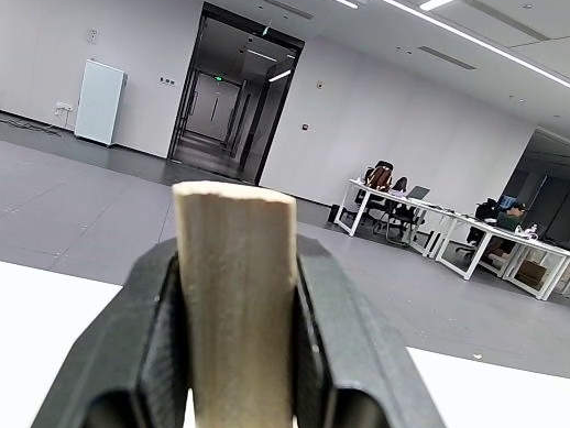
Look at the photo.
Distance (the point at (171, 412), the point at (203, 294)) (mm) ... 22
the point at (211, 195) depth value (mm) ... 63
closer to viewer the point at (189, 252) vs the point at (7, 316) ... point at (189, 252)
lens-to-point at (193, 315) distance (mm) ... 66
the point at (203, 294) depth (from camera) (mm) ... 65
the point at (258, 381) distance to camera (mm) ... 70
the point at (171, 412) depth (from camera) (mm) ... 59
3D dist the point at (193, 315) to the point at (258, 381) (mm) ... 21
